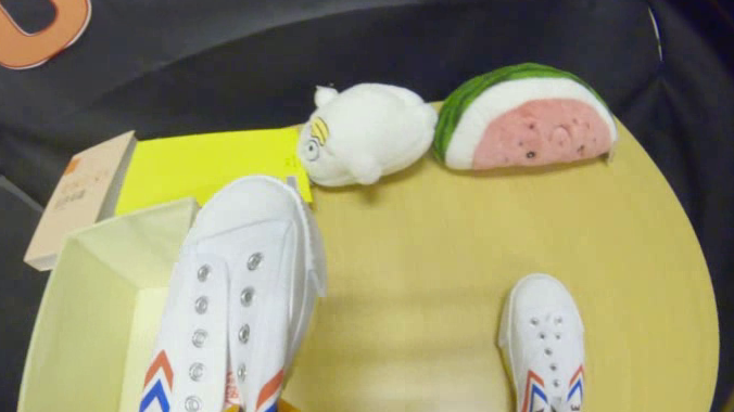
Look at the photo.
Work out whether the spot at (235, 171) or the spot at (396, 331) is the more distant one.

the spot at (235, 171)

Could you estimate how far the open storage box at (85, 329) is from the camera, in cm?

about 28.2 centimeters

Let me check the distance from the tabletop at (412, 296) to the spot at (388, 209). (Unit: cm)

about 14.0 centimeters

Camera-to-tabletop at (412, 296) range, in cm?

about 38.0 centimeters

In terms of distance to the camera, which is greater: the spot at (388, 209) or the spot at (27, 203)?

the spot at (27, 203)

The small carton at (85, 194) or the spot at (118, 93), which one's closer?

the small carton at (85, 194)

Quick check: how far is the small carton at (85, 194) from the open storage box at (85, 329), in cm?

about 26.4 centimeters

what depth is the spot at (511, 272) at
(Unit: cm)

about 38.3 centimeters

